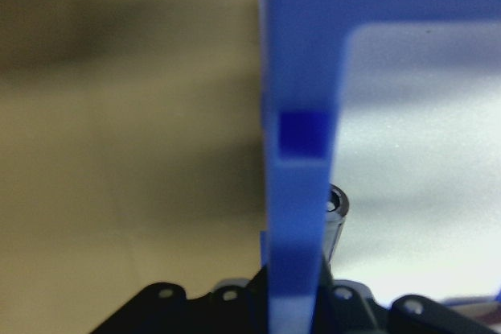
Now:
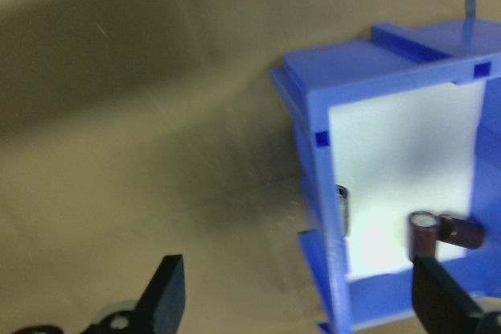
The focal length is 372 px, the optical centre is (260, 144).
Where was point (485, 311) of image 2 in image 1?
on the gripper
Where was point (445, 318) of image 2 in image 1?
on the gripper
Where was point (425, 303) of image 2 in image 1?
on the gripper
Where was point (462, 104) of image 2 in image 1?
out of view
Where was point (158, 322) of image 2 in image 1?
on the gripper
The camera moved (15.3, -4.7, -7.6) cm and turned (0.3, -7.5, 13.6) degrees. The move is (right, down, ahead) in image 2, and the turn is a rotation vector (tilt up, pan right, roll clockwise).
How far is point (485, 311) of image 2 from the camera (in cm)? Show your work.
Same point in image 1: it moves with the camera, so can't triangulate
Depth ≈ 10.5 cm
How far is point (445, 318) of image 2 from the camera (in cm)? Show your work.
Same point in image 1: it moves with the camera, so can't triangulate
Depth ≈ 11.1 cm
